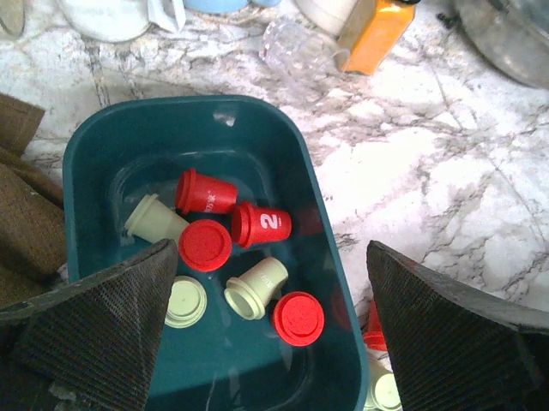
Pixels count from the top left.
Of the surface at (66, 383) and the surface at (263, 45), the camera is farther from the surface at (263, 45).
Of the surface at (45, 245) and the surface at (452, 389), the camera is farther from the surface at (45, 245).
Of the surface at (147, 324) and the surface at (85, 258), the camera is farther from the surface at (85, 258).
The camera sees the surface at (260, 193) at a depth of 11.6 in.
